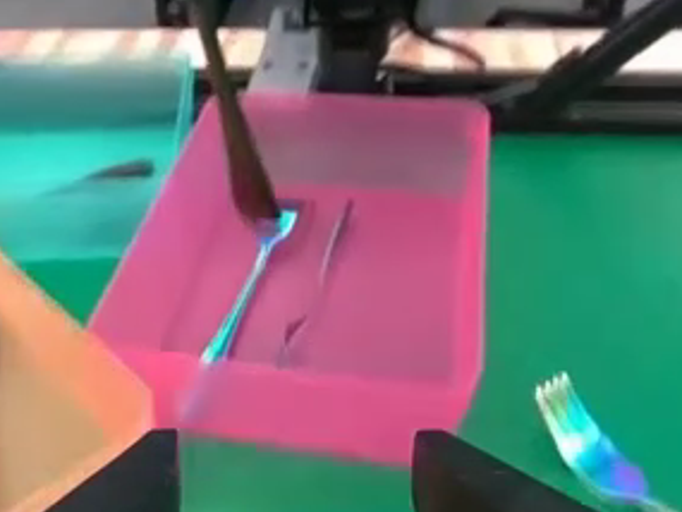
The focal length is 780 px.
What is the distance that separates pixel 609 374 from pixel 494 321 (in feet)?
0.22

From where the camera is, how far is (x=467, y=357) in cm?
36.8

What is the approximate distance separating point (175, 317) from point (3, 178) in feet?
0.73

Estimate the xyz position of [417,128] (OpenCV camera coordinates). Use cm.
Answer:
(4.8, -8.4, 53.9)

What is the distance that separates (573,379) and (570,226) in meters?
0.14

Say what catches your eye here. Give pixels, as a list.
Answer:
- black fork [87,178]

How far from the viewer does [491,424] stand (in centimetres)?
41.2

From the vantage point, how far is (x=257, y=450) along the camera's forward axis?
391 millimetres

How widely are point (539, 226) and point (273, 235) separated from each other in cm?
17.6

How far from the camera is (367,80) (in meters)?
0.62

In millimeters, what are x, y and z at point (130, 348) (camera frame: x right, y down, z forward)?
(-101, 44, 360)

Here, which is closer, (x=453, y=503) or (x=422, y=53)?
(x=453, y=503)

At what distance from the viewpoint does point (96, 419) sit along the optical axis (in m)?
0.40

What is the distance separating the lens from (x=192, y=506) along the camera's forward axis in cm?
36.4

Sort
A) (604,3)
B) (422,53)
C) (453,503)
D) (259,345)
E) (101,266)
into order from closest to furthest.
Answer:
1. (453,503)
2. (259,345)
3. (101,266)
4. (422,53)
5. (604,3)

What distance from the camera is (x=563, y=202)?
22.20 inches

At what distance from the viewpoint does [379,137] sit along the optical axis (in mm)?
547

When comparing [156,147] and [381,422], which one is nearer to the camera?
[381,422]
